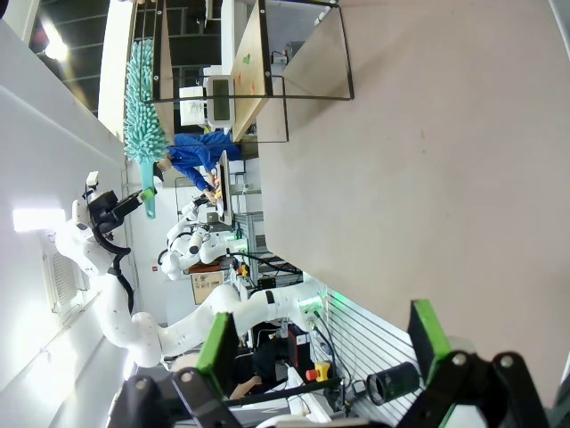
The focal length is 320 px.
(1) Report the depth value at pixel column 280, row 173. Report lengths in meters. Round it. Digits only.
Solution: 1.1
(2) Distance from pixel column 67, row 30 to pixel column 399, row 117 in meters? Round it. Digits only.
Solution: 5.8
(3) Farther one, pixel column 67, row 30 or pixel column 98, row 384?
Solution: pixel column 67, row 30
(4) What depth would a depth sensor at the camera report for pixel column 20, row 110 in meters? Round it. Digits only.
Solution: 2.0
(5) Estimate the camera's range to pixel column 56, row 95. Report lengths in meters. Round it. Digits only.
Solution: 2.7
